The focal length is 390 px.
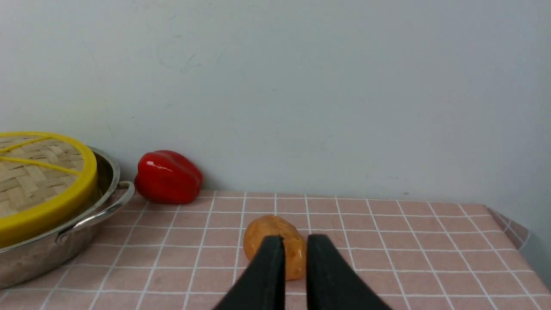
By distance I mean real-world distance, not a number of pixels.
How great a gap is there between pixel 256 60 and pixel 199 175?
0.204 metres

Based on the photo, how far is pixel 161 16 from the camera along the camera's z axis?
51.2 cm

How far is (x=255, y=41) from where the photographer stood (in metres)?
0.530

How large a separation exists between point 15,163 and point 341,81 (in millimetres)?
434

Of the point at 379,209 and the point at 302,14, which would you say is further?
the point at 379,209

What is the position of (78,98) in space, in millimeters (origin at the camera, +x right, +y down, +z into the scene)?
(-294, -91, 562)

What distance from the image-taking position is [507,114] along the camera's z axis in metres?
0.587

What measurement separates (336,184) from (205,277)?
0.268 meters

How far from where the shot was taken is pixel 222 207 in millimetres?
605

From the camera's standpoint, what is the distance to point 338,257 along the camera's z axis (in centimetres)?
9.9

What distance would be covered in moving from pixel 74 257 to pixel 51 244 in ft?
0.242

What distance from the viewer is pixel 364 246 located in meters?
0.528

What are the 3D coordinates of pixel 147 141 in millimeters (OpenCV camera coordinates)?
(-208, -31, 597)

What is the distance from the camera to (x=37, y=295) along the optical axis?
0.429m

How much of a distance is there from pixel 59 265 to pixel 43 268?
29mm

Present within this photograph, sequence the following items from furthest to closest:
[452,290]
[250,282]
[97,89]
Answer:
[97,89] → [452,290] → [250,282]

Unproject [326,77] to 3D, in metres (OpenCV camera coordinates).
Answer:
(0.060, -0.120, 0.555)

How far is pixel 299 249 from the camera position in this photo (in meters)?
0.441

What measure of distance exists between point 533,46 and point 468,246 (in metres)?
0.289

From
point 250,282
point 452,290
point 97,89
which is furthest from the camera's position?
point 97,89

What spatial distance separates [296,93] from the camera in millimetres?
565
